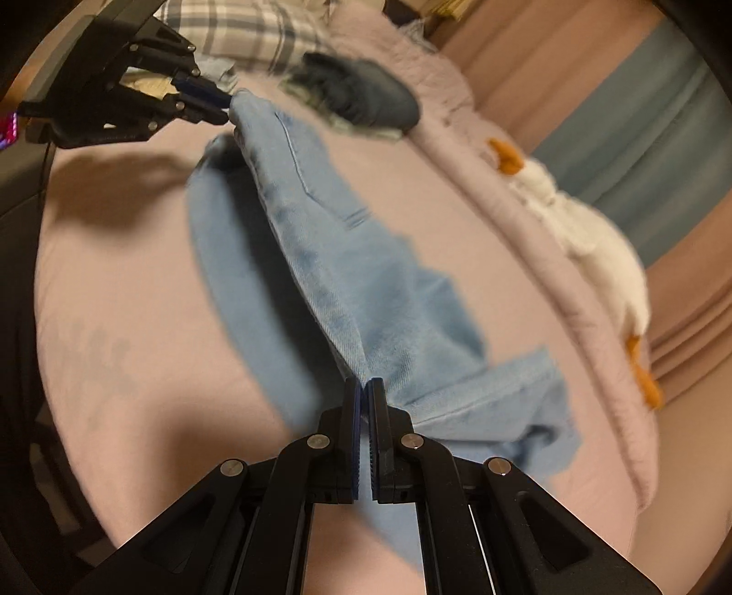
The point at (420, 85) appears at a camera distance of 24.0 inches.
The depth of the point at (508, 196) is 17.1 inches.
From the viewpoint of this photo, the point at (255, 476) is 2.5 inches away.
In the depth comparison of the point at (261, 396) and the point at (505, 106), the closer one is the point at (261, 396).
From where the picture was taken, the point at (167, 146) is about 7.2 inches away.
